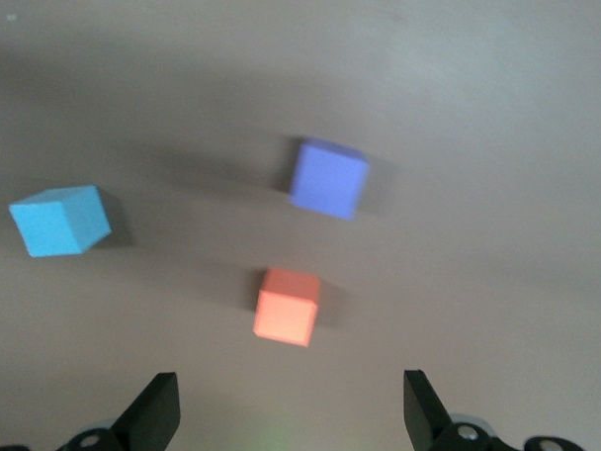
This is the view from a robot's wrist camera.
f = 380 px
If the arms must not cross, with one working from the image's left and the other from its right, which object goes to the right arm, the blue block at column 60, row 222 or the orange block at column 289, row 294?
The orange block
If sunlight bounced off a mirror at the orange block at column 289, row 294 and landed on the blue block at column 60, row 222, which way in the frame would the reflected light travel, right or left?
Left
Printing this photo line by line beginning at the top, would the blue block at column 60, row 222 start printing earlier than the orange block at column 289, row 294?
Yes
